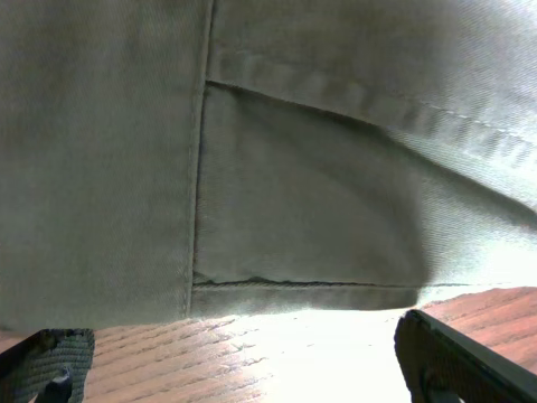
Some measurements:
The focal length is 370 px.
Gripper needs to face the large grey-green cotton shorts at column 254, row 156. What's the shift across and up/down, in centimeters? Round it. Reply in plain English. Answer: Correction is 0cm to the right and 5cm up.
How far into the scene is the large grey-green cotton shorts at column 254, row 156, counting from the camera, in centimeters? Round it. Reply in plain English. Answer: The depth is 8cm.
